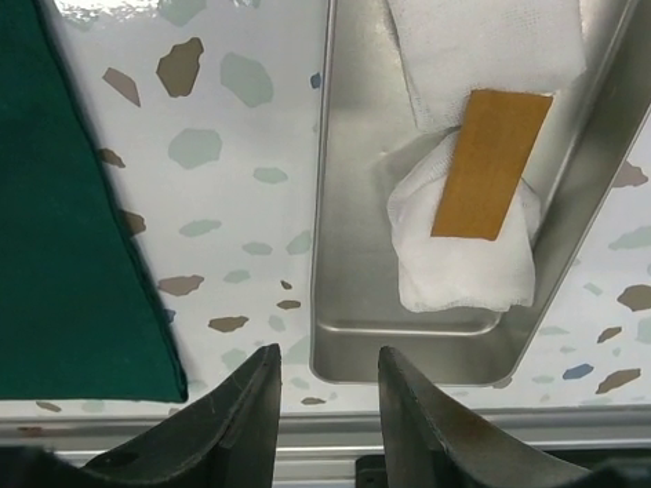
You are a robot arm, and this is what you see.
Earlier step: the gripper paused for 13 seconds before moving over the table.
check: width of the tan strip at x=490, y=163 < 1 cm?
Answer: nope
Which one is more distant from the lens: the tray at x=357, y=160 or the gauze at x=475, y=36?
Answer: My answer is the tray.
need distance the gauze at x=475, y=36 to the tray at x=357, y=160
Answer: Roughly 5.5 cm.
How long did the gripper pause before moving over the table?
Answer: 13 seconds
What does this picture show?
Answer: A gripper's two dark fingers are over a speckled white surface with a metal tray holding white gauze-like cloth and a flat brown strip, beside a dark green cloth.
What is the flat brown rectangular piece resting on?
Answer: White gauze-like cloth
